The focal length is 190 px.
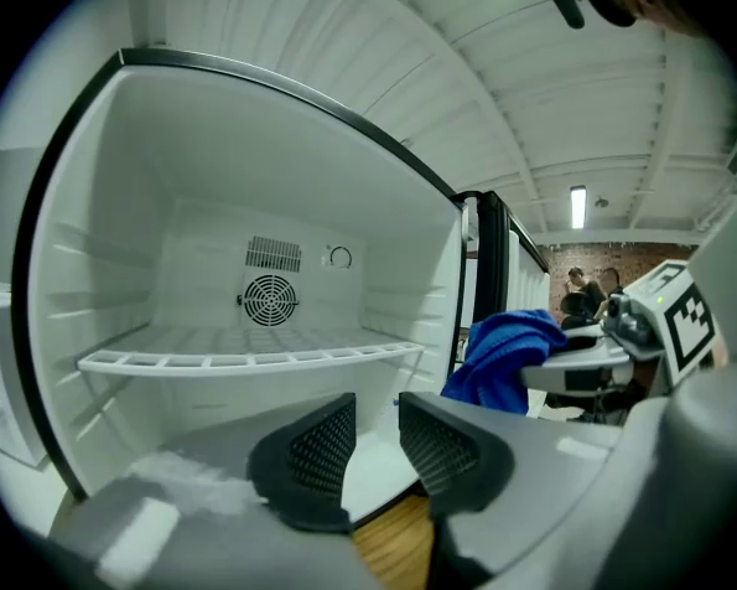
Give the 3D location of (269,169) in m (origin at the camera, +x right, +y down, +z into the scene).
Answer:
(-0.106, -0.134, 0.166)

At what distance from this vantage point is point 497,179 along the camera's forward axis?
78.77 inches

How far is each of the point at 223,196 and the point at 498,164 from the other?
2794 mm

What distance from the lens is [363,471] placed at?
0.228m

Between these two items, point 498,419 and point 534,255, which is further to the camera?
point 534,255

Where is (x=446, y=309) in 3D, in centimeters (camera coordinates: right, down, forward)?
(10.3, 1.9, 23.4)

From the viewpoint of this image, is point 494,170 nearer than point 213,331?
No

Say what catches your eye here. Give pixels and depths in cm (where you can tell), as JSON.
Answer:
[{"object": "round fan grille", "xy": [271, 301], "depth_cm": 27.8}, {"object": "wire shelf", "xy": [245, 355]}]

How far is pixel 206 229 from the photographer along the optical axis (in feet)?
0.720

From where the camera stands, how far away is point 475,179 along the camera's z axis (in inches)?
84.97

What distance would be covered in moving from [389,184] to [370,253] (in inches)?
7.28

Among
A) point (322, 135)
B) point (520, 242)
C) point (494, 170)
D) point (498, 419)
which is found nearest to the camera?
point (498, 419)

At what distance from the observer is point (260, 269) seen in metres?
0.272

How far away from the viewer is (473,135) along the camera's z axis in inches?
57.62

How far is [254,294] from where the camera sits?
263 millimetres

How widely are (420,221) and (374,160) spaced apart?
0.131 m

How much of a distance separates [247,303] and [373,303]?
0.215 metres

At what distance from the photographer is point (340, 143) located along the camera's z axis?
13.5 centimetres
